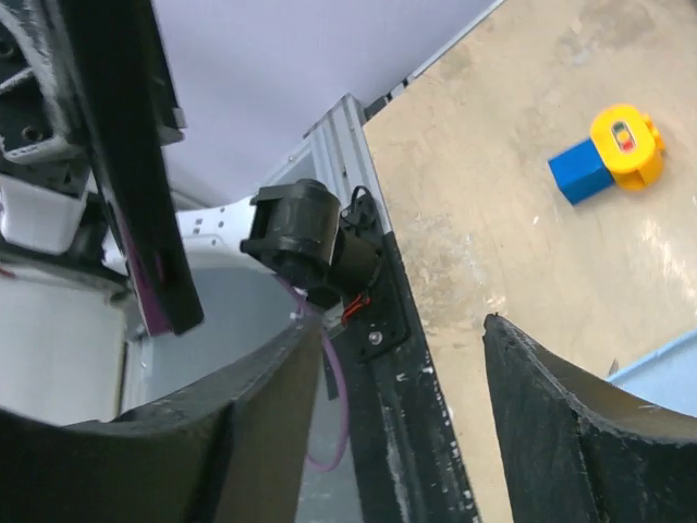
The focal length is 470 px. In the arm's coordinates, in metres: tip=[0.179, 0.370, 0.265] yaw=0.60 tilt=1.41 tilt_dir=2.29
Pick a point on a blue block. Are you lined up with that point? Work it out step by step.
Blue block: pixel (583, 177)
Spot straight below the gripper: (625, 461)
Gap right in the picture: about 0.030 m (measured parallel to the ground, though from here the point appears left of the landing spot)
Gap up in the picture: about 0.201 m
Picture right, in the arm's axes = (cos(yaw), sin(yaw)) = (cos(0.60), sin(0.60)) = (0.825, 0.565)
Picture up, in the arm's axes = (-sin(yaw), cos(yaw)) = (-0.565, 0.825)
Move = gap right * picture right + gap up * picture up = 0.030 * (0.825, 0.565) + 0.201 * (-0.565, 0.825) = (-0.089, 0.183) m
Target = tip + move = (0.179, 0.370) + (-0.089, 0.183) = (0.090, 0.553) m
Length of the move = sqrt((-0.089)^2 + 0.183^2) = 0.203 m
Lined up (within 0.02 m)? 0.203 >= 0.02, so no
